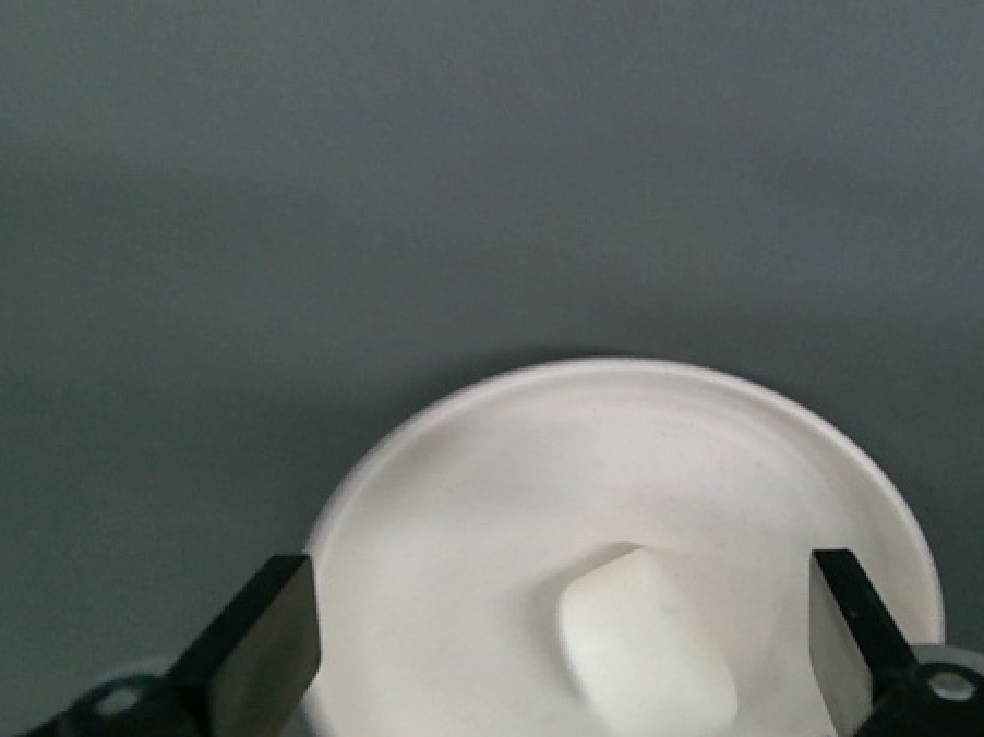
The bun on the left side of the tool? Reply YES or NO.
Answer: NO
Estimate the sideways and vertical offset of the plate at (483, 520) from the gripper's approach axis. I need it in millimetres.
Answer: To line the gripper up with the plate at (483, 520) in its own frame, it should move 33 mm left and 20 mm down.
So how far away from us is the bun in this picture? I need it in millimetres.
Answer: The bun has a depth from the camera of 281 mm.
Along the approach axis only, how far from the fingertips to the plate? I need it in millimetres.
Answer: The gripper's remaining advance to be level with the plate is 102 mm.
